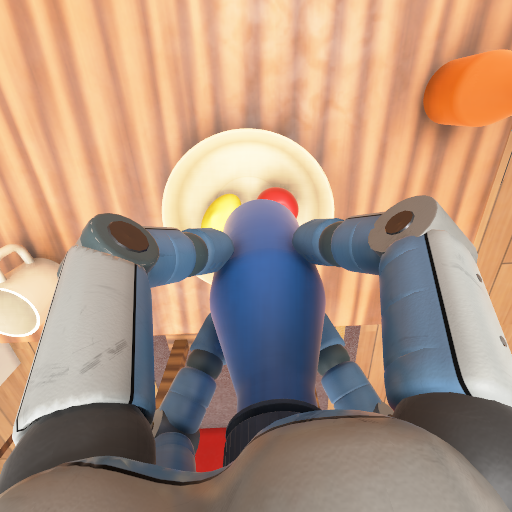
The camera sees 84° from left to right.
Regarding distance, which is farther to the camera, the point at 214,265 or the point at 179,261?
the point at 214,265

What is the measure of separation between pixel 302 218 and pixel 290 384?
317 millimetres

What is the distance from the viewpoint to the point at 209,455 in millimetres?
1674

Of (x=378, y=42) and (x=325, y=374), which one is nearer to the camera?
(x=325, y=374)

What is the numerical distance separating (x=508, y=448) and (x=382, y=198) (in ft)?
1.29

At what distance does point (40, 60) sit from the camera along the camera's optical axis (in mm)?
312

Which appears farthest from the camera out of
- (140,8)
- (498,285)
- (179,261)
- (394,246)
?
(498,285)

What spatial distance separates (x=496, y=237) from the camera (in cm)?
124.9

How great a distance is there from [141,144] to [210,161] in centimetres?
9.0

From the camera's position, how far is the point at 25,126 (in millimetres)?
342

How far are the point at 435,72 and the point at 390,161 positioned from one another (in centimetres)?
10.0

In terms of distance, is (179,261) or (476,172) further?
(476,172)

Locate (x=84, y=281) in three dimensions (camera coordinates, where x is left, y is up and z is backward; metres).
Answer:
(0.039, -0.006, -0.065)

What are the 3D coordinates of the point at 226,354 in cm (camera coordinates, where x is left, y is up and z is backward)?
(1.1, -3.8, -10.8)

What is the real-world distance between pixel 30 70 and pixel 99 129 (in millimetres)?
86

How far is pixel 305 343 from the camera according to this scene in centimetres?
10.1

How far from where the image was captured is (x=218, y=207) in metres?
0.35

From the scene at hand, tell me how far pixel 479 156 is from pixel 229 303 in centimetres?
41.6

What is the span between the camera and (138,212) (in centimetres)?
39.4

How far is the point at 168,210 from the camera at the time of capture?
13.68 inches

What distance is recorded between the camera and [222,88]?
327 millimetres

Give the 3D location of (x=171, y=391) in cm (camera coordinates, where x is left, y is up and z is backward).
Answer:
(4.0, -6.5, -13.6)

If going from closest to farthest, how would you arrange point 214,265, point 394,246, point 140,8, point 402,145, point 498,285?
point 394,246 → point 214,265 → point 140,8 → point 402,145 → point 498,285
